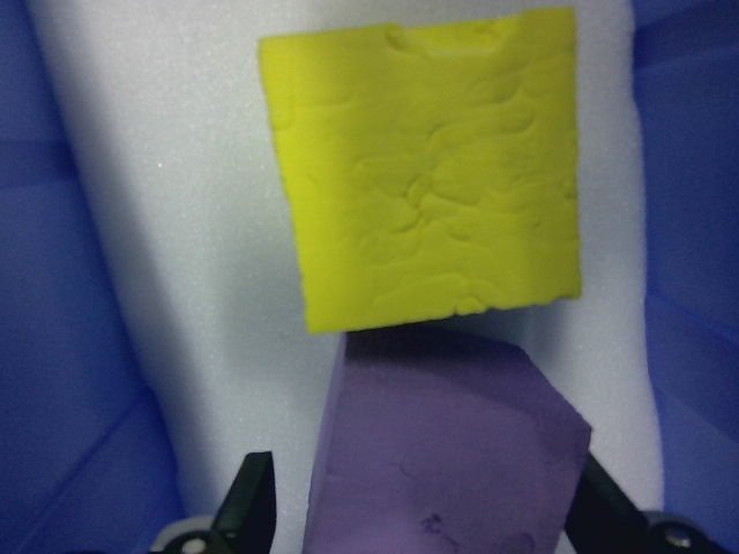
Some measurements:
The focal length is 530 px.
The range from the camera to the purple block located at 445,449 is 12.0 cm.
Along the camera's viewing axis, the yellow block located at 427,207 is 10.8 cm out.
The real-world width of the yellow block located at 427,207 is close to 5.9 cm.
